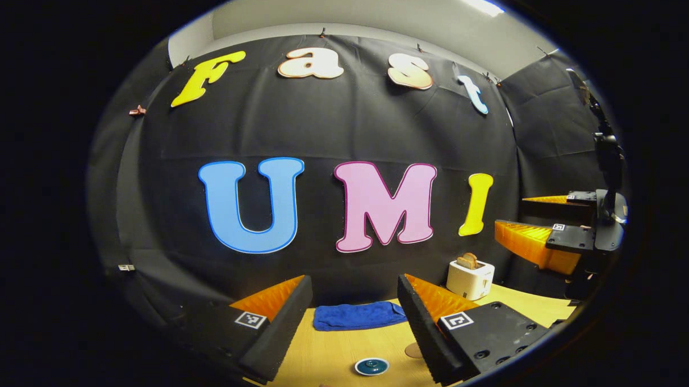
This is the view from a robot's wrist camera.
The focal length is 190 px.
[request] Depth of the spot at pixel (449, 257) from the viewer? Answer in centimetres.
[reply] About 63.3 centimeters
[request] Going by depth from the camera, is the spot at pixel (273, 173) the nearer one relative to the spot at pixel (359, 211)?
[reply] Yep
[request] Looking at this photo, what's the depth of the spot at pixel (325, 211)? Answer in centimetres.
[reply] About 52.9 centimeters
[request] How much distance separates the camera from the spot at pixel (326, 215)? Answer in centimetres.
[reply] About 53.2 centimeters
